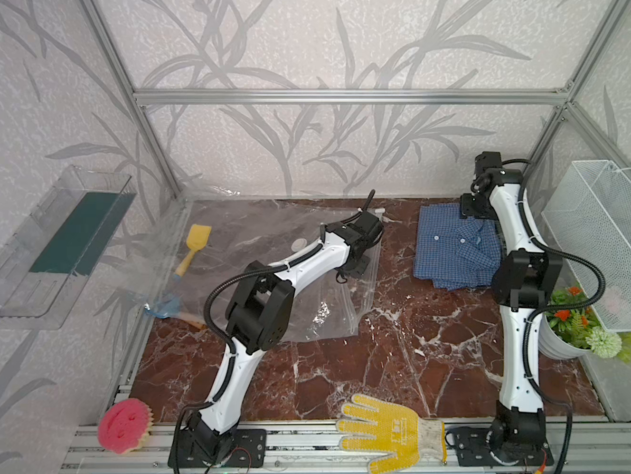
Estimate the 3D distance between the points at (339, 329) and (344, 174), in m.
0.563
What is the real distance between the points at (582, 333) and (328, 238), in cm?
59.3
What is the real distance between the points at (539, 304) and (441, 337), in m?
0.306
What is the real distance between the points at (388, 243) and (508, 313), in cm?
47.5
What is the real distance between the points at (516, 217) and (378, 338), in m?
0.447
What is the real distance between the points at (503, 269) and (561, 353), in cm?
32.8
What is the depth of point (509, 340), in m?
0.681
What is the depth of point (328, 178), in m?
1.211
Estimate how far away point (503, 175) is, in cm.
78.2
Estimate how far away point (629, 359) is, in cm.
78.7
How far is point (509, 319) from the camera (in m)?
0.680
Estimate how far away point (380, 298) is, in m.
0.984
